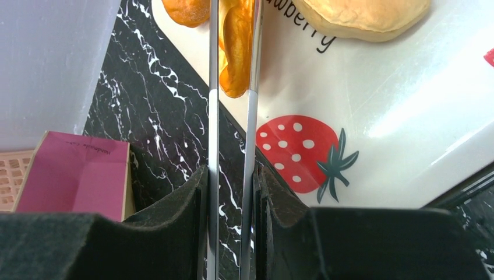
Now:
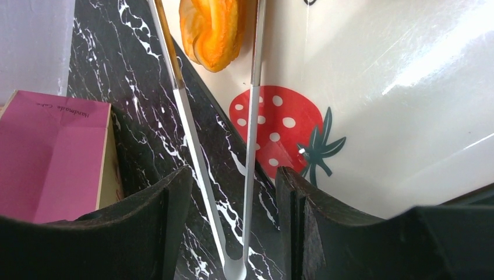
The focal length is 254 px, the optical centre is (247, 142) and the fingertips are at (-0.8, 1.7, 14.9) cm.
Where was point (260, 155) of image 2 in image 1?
[284, 173]
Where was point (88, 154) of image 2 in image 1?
[111, 188]
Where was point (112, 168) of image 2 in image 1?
[131, 202]
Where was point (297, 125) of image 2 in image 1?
[316, 146]
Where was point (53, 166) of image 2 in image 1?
[78, 197]
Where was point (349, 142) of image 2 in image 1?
[362, 154]
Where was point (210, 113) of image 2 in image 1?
[233, 143]
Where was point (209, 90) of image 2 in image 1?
[236, 121]
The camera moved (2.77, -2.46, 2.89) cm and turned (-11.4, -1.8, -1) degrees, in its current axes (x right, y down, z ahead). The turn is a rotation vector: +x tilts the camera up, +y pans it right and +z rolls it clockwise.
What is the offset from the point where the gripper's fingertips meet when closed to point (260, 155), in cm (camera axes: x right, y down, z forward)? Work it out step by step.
Same point in image 1: (284, 173)
Lens distortion: small
Without the rotation = (284, 173) rotated by (11.4, 1.8, 1) degrees = (292, 123)
Parallax in x = 292 - 260 = 32 px
Pixels from centre = 292 - 247 = 45 px
Depth = (focal length × move right - pixels from centre × move ahead) / parallax = (254 × 2.77 - 45 × 2.89) / 32 = (703.58 - 130.05) / 32 = 573.53 / 32 = 17.9 cm
Right of the camera = (x - centre x) × depth / focal length = (260 - 247) × 17.9 / 254 = 0.9 cm
Down from the camera = (y - centre y) × depth / focal length = (155 - 142) × 17.9 / 254 = 0.9 cm
From the fingertips = (right, down, depth) - fingertips = (0.9, 0.9, 17.9) - (-0.8, 1.7, 14.9) = (1.7, -0.8, 3.0) cm
Between the fingers? no
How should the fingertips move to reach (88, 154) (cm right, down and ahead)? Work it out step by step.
Same point in image 1: (111, 188)
Lens distortion: small
Without the rotation = (111, 188) rotated by (11.4, 1.8, 1) degrees = (123, 134)
Parallax in x = 123 - 88 = 35 px
Pixels from centre = 123 - 247 = -124 px
Depth = (focal length × move right - pixels from centre × move ahead) / parallax = (254 × 2.77 - (-124) × 2.89) / 35 = (703.58 - (-358.36)) / 35 = 1061.94 / 35 = 30.3 cm
Right of the camera ≈ -19.2 cm
Down from the camera ≈ 1.5 cm
From the fingertips = (right, down, depth) - fingertips = (-19.2, 1.5, 30.3) - (-0.8, 1.7, 14.9) = (-18.4, -0.2, 15.4) cm
Between the fingers? no
